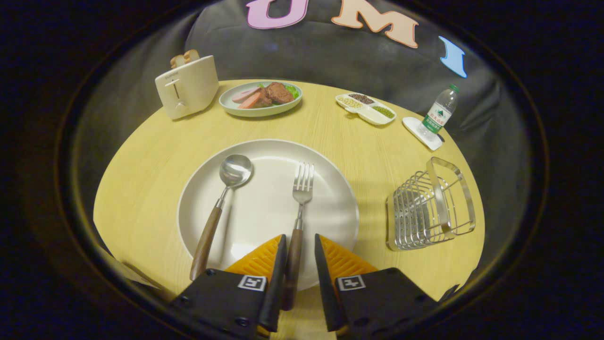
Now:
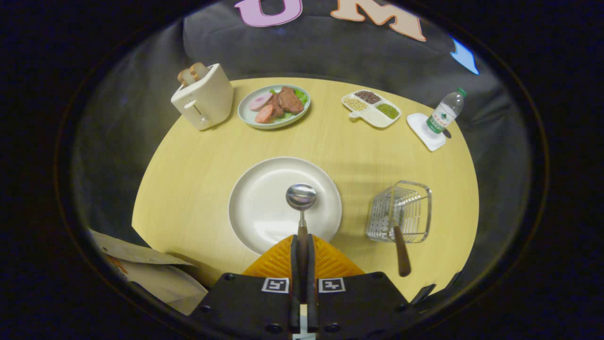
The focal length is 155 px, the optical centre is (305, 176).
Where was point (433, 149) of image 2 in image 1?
[433, 149]
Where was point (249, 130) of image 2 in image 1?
[229, 119]
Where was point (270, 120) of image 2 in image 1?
[255, 106]
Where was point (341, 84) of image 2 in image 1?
[333, 88]
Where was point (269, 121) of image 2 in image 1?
[254, 107]
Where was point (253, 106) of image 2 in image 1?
[237, 98]
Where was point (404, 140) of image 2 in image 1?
[404, 139]
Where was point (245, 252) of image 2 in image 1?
hidden
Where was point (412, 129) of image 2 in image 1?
[409, 130]
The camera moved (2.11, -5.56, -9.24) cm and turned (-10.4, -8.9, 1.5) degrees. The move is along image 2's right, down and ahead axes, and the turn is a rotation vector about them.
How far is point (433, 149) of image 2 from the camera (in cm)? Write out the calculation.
Same point in image 1: (433, 149)
Lens distortion: too large to triangulate
Depth by eye ≈ 32.1 cm
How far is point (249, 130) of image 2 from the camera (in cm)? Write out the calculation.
Same point in image 1: (229, 119)
Lens distortion: too large to triangulate
Depth by eye ≈ 38.3 cm
